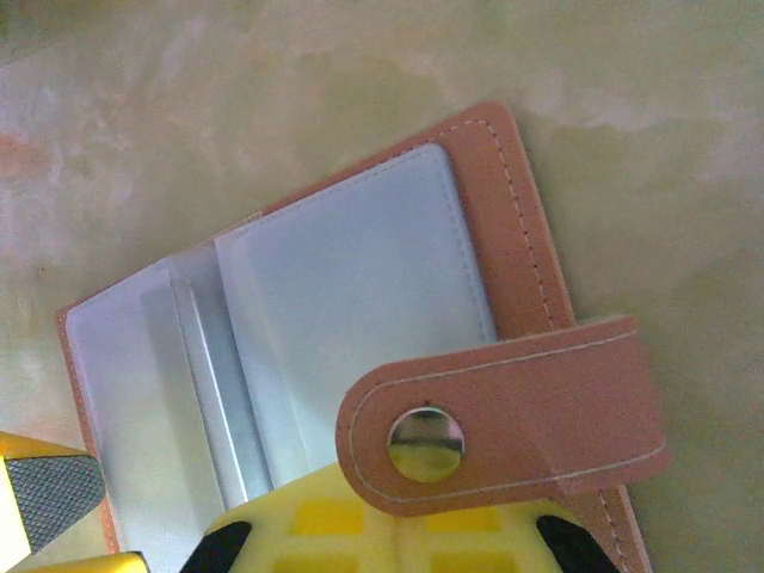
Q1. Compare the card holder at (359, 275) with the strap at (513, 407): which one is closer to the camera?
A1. the strap

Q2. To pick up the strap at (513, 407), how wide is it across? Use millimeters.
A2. 20 millimeters

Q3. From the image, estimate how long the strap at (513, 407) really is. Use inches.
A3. 1.6 inches

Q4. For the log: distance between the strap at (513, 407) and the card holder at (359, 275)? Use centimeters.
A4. 4.2 centimeters

